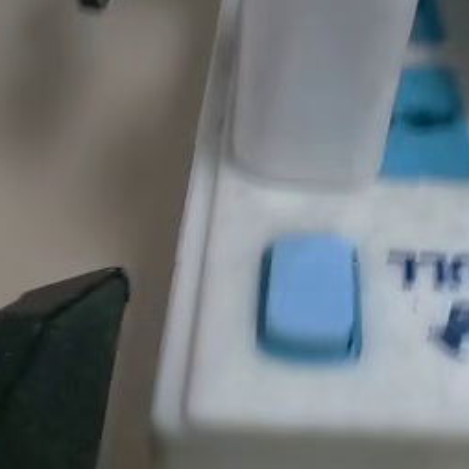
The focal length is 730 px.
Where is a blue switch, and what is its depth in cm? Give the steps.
Pixel: (307, 324)
Endpoints: (261, 299), (359, 299)
Size in the image = 359 - 261 = 98 px
True size ≈ 1.3 cm
Depth = focal length * true size / size in the image = 730 * 1.3 / 98 = 9.7 cm
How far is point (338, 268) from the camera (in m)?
0.099
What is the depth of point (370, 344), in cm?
9.5
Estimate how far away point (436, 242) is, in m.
0.108
